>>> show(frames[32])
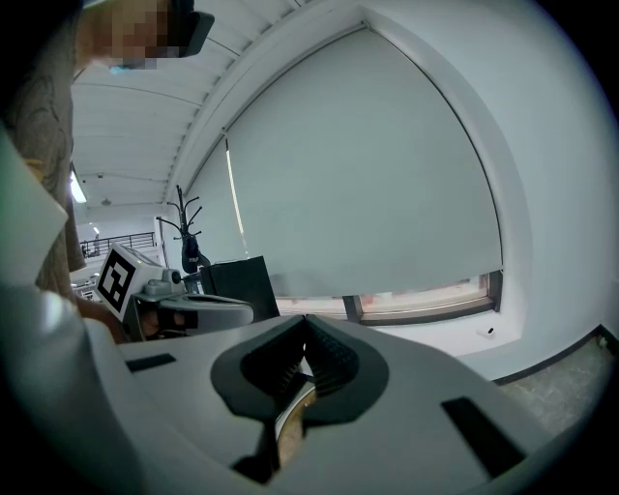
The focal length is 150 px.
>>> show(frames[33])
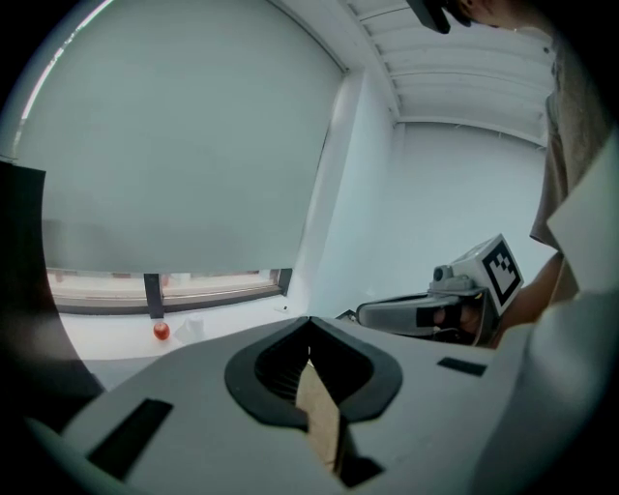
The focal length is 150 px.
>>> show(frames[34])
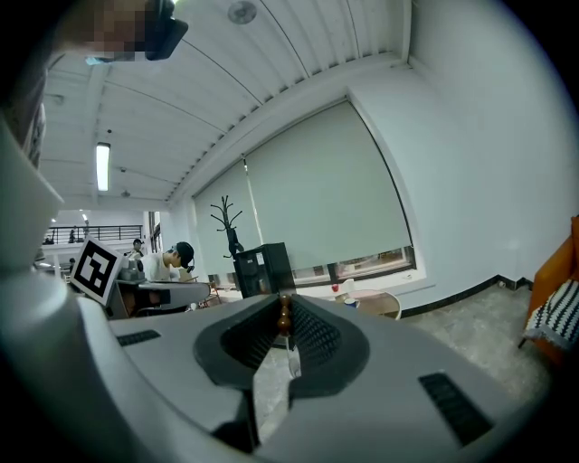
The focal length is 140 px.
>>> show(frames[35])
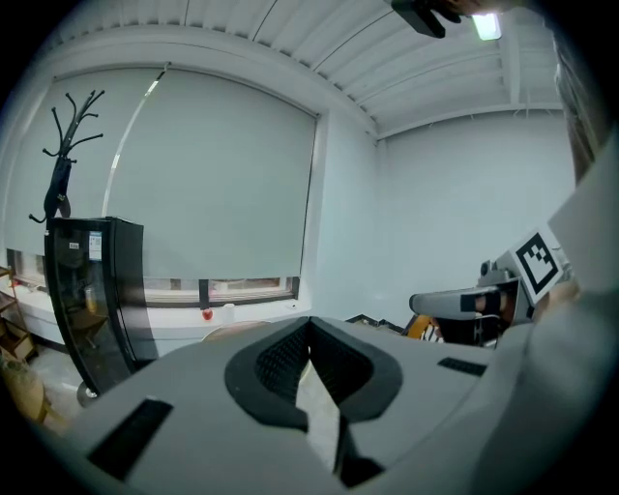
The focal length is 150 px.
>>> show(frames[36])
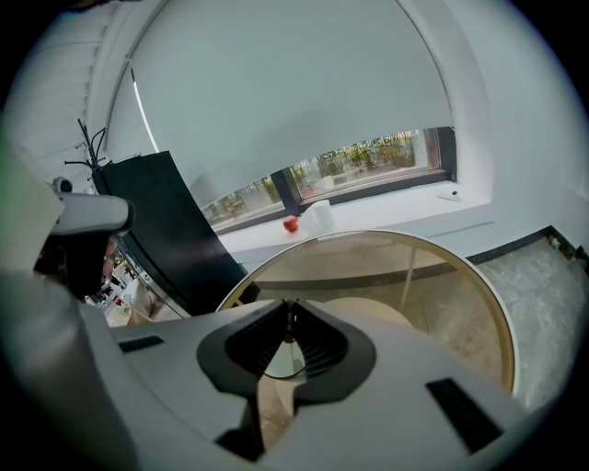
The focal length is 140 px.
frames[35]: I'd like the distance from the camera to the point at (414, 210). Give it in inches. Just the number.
63.3
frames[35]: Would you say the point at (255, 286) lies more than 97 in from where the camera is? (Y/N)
N.
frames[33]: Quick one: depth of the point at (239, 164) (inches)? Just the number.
24.9
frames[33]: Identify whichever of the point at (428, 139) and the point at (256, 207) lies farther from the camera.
point at (428, 139)
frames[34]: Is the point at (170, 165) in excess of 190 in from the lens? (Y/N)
N.
